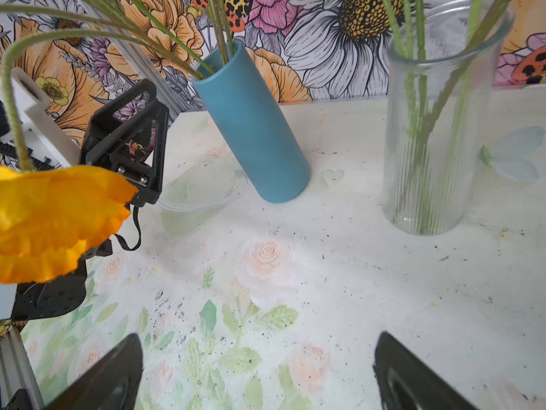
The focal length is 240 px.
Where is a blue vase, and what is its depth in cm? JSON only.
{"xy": [239, 102], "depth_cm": 28.0}
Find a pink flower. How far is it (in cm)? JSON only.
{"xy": [275, 16], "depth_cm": 43.3}
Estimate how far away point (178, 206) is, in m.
0.534
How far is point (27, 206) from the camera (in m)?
0.081
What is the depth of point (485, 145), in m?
0.306
